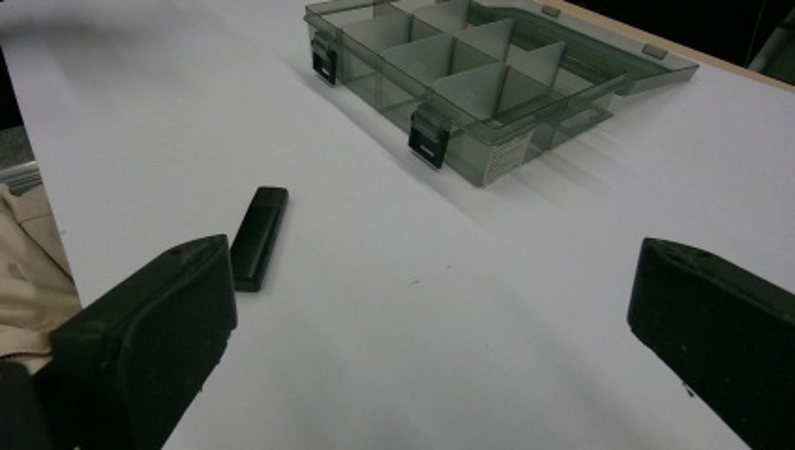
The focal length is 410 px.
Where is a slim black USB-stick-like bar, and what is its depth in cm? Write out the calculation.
Location: (252, 246)
Edges: (239, 232), (272, 242)
Span in the image = √((272 − 239)² + (242 − 232)²) = 34 px
Physical span ≈ 1.6 cm
Depth = focal length × physical span / span in the image = 410 × 1.6 / 34 = 19.3 cm
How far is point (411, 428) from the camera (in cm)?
14.4
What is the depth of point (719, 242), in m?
0.216
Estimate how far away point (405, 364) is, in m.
0.160
